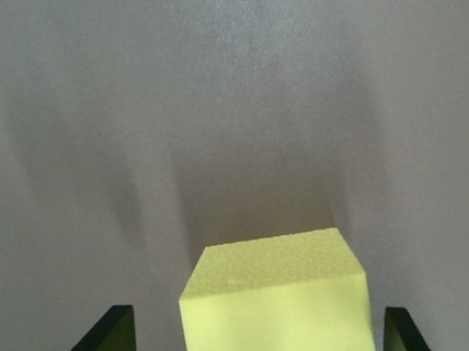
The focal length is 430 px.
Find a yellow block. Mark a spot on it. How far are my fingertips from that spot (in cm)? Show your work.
Where the fingertips would meet: at (259, 334), depth ≈ 16.4 cm
Yellow block: at (276, 308), depth ≈ 13.7 cm
Ahead = object depth - fingertip depth = 13.7 - 16.4 = -2.7 cm
Right of the fingertips ≈ 0.7 cm
Down from the fingertips ≈ -1.9 cm
Total distance = sqrt(ahead^2 + right^2 + down^2) = sqrt((-2.7)^2 + 0.7^2 + (-1.9)^2) = 3.4 cm
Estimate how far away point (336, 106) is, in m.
0.19
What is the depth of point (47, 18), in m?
0.18
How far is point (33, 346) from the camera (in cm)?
19.7
